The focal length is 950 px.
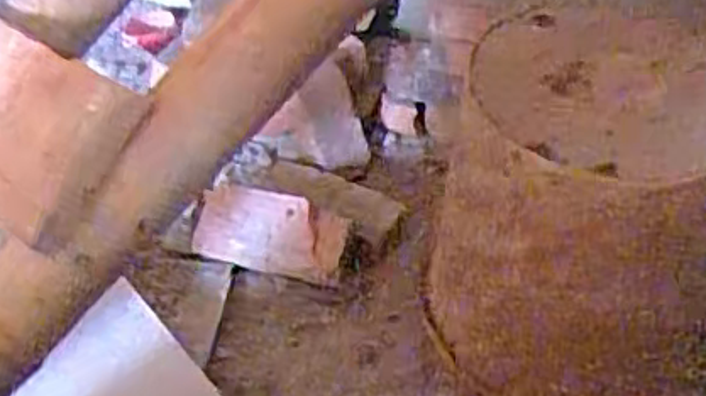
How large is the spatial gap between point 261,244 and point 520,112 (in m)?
0.371

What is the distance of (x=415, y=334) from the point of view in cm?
109.9

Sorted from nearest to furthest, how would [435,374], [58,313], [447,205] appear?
[58,313] → [435,374] → [447,205]

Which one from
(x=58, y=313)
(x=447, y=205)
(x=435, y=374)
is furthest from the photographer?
(x=447, y=205)

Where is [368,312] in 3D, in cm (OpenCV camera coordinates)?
(1.8, 13.3, 110.6)

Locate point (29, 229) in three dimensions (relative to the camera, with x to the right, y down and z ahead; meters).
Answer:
(-0.174, 0.017, 0.512)

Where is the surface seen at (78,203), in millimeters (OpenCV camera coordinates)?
(-149, 3, 516)

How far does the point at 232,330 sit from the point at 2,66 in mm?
609

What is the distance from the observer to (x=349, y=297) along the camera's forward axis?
111.8 centimetres

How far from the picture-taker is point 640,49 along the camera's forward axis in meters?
0.973

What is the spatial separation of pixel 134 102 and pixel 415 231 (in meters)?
0.753

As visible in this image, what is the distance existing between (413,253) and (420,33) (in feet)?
1.176

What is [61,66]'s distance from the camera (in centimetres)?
53.7

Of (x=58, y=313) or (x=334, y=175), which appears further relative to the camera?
(x=334, y=175)

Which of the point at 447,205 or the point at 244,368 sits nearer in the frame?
the point at 244,368

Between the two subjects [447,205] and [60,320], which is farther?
[447,205]

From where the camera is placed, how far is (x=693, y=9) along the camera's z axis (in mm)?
821

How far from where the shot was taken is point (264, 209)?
44.89 inches

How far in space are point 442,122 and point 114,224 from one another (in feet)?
2.637

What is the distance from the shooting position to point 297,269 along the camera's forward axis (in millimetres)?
1130

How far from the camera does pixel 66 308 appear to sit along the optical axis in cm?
53.0

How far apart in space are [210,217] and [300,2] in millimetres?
372

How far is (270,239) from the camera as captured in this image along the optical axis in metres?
1.143
